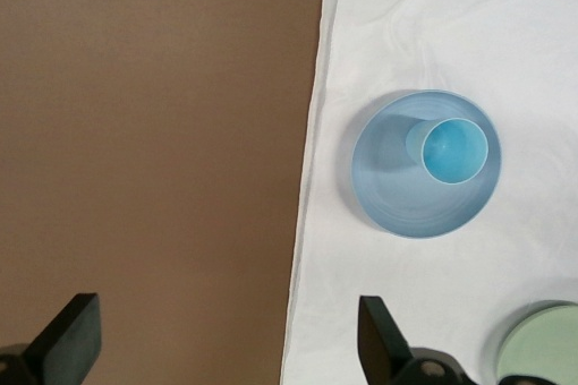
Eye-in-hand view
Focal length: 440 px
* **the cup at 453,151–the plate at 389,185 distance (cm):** 9.2
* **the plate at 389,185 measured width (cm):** 19.8
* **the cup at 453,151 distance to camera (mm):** 537
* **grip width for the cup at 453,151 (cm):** 9.1
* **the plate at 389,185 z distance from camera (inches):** 23.0
